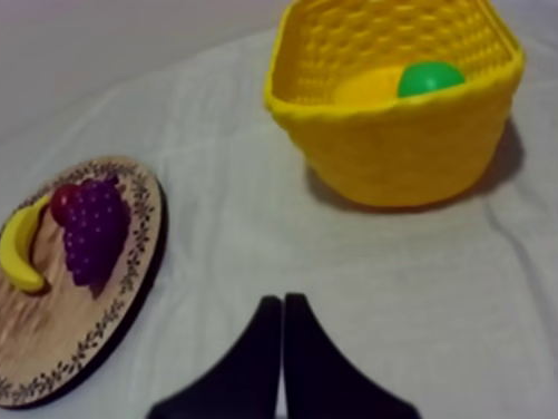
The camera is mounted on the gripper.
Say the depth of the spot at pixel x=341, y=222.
0.328 m
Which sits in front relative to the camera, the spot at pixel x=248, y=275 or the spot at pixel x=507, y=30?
The spot at pixel x=507, y=30
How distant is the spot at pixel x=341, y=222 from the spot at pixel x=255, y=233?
0.070 m
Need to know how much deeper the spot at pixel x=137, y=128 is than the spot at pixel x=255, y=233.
0.175 m
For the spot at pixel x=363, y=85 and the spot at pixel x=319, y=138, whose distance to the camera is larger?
The spot at pixel x=363, y=85
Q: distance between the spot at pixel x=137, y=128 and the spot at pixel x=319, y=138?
0.331 m
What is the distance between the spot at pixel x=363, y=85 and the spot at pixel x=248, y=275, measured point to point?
0.232 m
